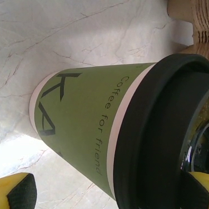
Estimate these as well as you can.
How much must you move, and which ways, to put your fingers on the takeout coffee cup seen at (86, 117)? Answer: left 1.0 centimeters; up 2.0 centimeters; forward 2.2 centimeters
